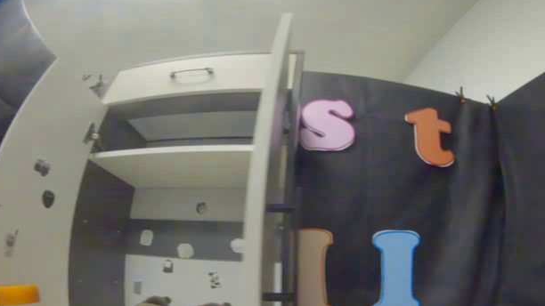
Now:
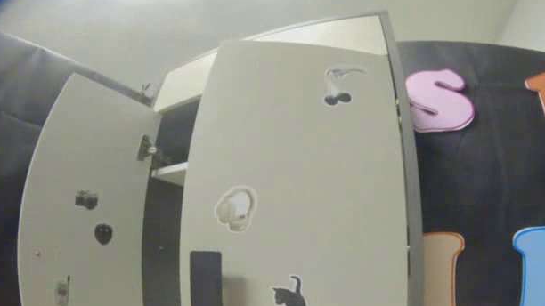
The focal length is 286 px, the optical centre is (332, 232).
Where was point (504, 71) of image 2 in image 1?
[390, 105]
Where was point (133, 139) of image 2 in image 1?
[84, 123]
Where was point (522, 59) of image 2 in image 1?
[410, 95]
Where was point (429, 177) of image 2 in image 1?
[307, 186]
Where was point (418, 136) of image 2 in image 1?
[304, 153]
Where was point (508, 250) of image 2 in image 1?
[369, 247]
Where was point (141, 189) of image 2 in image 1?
[80, 167]
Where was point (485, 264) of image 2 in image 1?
[349, 257]
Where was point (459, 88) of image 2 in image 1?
[347, 117]
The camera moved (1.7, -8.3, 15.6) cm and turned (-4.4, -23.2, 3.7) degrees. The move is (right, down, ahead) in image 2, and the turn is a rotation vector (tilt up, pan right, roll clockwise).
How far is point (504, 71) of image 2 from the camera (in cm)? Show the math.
Same point in image 1: (390, 105)
Lens distortion: too large to triangulate
Depth: about 63.4 cm
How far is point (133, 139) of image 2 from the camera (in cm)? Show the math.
Same point in image 1: (84, 123)
Lens distortion: too large to triangulate
Depth: about 44.4 cm
